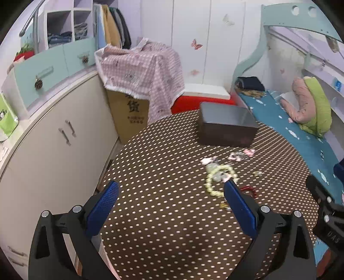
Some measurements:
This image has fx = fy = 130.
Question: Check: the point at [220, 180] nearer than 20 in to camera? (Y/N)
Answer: Y

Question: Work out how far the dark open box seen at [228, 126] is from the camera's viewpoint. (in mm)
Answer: 277 mm

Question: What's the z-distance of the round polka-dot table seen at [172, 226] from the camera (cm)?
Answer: 19 cm

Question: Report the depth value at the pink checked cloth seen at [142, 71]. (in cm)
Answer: 76 cm

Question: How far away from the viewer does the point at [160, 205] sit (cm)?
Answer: 22 cm

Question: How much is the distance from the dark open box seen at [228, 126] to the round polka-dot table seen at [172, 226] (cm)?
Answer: 23 cm

